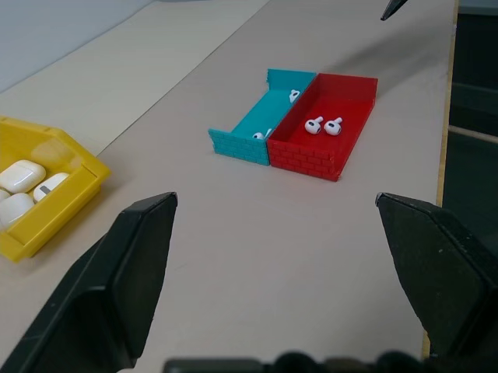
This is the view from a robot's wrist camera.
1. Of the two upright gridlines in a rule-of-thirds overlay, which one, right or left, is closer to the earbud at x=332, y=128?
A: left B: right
B
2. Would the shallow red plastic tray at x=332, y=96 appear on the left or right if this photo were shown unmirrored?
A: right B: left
A
